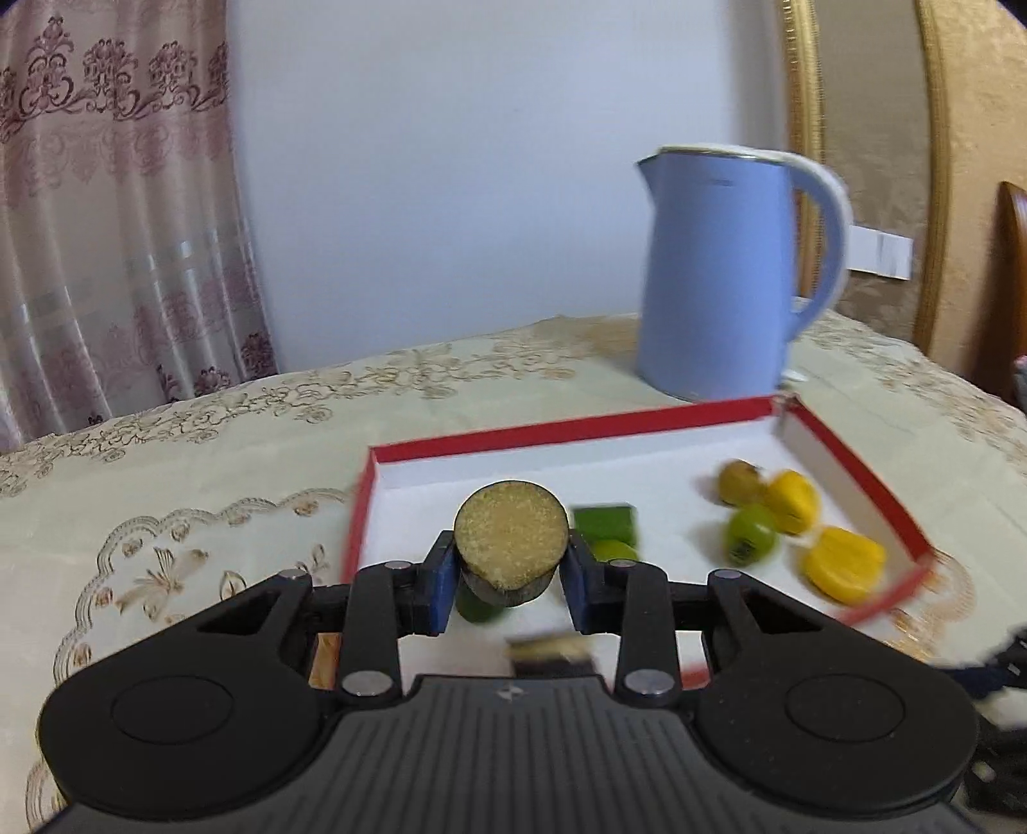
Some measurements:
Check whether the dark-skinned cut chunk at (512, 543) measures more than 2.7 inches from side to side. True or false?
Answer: False.
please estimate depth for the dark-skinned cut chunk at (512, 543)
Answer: Around 13.8 centimetres.
